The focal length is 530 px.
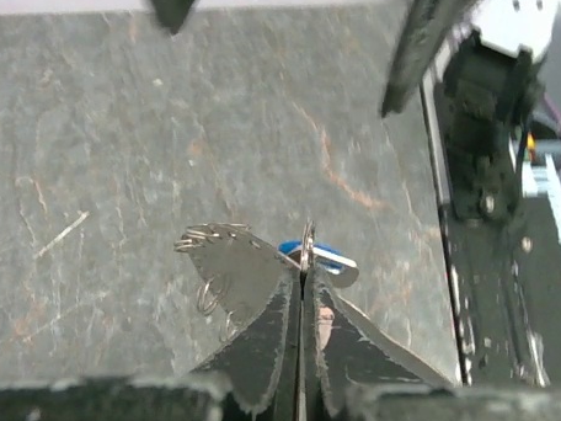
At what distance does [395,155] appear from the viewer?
1.926ft

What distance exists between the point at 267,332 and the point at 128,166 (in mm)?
540

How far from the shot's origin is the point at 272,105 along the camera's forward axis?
2.112 feet

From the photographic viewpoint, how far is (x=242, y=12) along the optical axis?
2.459ft

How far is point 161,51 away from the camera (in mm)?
715

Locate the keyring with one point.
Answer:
(231,266)

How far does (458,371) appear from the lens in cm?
45.1

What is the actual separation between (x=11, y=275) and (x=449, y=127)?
18.78 inches

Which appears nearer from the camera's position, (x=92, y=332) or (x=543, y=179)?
(x=92, y=332)

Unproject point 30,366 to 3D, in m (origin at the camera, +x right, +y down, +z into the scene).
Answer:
(-0.223, 0.139, 0.486)

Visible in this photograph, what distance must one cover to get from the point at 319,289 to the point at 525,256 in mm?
440

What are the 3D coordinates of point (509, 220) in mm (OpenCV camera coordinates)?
(232, 11, 525)

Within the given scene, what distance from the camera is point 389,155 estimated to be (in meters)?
0.588

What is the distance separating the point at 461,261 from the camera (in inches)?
19.98

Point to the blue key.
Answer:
(321,256)

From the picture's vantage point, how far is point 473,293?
488 millimetres

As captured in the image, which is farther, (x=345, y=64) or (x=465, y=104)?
(x=345, y=64)

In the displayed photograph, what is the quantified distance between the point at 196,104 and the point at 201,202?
147mm

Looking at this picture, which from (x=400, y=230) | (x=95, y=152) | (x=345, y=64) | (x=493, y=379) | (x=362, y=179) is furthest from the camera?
(x=345, y=64)
